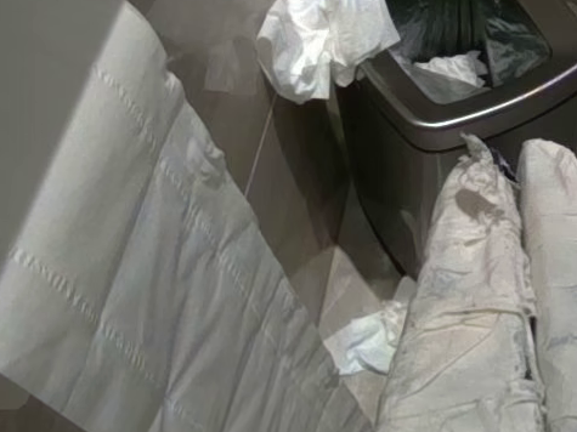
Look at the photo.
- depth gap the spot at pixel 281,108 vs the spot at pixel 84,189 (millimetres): 453
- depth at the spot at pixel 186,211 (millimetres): 261
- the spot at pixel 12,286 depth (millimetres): 190
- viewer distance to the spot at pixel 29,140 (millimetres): 199
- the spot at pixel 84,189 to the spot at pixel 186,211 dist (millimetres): 55
